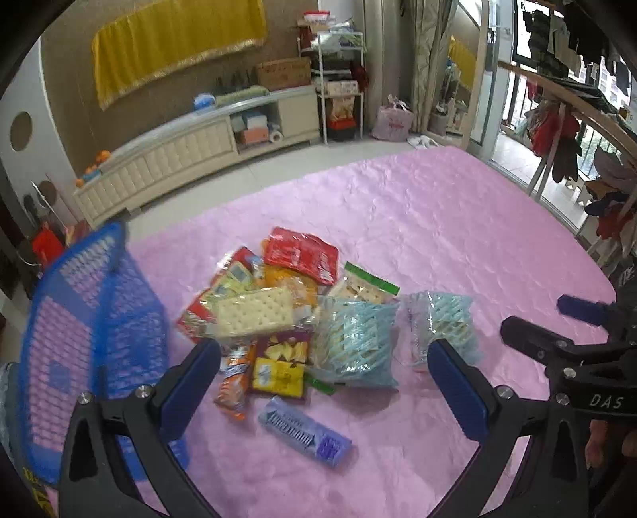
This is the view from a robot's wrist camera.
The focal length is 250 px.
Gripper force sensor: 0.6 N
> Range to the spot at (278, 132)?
The spot at (278, 132) sits about 1338 mm away.
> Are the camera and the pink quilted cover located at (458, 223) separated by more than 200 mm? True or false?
True.
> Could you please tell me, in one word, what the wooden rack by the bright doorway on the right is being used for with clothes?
Hanging
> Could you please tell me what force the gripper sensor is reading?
The gripper force sensor is reading 0.6 N.
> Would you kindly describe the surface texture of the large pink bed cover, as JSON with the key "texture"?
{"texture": "quilted"}
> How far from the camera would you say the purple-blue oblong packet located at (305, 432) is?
Roughly 158 mm from the viewpoint.
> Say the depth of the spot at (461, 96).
Close to 1834 mm.
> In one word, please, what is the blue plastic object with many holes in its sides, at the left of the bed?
Basket
